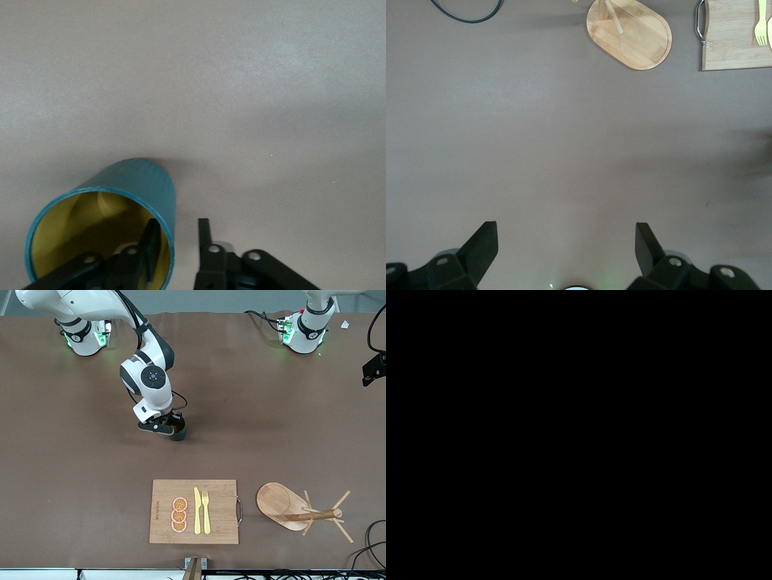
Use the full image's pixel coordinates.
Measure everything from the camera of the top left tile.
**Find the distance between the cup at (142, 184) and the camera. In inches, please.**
5.5 in

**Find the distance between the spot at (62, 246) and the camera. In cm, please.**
15.0 cm

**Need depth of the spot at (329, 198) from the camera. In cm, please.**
22.6 cm

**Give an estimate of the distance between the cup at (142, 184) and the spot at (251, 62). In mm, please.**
143 mm

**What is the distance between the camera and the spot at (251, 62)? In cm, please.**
20.6 cm

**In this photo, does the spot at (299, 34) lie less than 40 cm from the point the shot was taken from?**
Yes

